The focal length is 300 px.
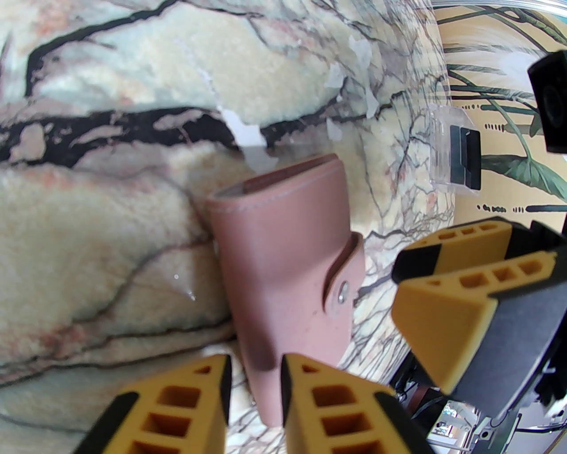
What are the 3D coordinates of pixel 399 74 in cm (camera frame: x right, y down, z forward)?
(12.5, -12.6, 21.4)

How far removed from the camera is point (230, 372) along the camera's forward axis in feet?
0.285

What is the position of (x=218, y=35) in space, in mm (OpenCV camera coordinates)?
(-13, -61, 84)

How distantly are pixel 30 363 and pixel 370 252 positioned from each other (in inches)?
7.48

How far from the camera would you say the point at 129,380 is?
0.074 meters

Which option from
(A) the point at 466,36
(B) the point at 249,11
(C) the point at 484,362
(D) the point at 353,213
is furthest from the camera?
(A) the point at 466,36

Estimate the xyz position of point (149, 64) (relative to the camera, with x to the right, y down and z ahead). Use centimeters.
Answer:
(-3.0, -4.3, 7.0)

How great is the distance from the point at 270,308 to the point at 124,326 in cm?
4.4

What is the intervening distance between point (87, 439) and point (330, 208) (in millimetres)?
108

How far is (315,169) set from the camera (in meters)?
0.102

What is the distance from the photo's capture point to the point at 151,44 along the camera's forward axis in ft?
0.225

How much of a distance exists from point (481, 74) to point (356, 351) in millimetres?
680

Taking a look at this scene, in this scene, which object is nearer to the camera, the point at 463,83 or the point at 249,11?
the point at 249,11

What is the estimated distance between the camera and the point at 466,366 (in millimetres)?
61

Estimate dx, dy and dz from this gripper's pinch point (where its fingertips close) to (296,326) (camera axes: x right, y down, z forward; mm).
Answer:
(19, -7, 7)

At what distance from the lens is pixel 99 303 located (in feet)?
0.222

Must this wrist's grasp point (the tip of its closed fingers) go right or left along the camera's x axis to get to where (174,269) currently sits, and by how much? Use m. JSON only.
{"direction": "left", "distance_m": 0.019}

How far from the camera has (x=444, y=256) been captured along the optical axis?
0.110 meters

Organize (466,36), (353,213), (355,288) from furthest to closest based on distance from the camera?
(466,36)
(353,213)
(355,288)

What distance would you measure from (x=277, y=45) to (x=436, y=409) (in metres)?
0.861

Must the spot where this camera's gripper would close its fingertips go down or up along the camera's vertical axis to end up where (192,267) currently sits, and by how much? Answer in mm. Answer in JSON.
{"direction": "up", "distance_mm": 31}

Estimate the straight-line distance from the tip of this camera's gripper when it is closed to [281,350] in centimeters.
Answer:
1.4

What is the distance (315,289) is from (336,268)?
0.017 metres

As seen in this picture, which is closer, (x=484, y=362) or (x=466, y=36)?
(x=484, y=362)

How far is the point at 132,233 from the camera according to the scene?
0.073 m

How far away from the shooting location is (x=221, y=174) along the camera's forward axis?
0.306 feet

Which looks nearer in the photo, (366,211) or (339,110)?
(339,110)
